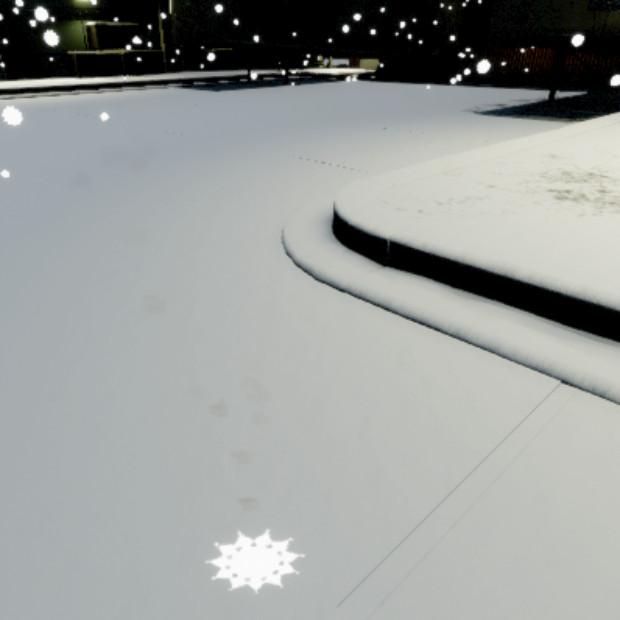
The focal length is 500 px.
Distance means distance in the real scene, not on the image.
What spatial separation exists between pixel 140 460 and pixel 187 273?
5.75 feet

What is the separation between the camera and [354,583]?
1431 millimetres

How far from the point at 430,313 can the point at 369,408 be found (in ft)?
2.74

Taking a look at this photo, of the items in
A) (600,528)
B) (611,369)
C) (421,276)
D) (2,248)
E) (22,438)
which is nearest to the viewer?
(600,528)

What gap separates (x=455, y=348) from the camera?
2.57 m

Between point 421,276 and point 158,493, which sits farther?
point 421,276

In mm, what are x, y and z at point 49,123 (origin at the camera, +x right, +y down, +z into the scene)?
(-5374, -3805, 9882)

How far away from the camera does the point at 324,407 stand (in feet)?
6.95

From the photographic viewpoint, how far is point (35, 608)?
4.29ft

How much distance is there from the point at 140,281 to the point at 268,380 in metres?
1.42

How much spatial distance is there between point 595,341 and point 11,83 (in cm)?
2074

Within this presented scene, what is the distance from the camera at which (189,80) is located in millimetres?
19228

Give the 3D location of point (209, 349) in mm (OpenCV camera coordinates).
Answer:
(-519, 205, 2501)

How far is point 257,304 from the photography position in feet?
9.72

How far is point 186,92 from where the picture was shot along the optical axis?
1648 centimetres

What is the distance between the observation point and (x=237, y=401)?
2140 mm

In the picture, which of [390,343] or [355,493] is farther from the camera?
[390,343]

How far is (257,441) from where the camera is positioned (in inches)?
75.5

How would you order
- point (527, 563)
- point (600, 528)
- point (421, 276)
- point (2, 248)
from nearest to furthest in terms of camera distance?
1. point (527, 563)
2. point (600, 528)
3. point (421, 276)
4. point (2, 248)

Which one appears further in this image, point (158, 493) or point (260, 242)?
point (260, 242)

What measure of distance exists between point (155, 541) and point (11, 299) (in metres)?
2.11

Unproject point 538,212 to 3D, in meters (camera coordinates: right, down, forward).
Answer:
(1.64, -0.70, 3.76)

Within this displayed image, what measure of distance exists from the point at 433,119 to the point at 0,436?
33.8 feet
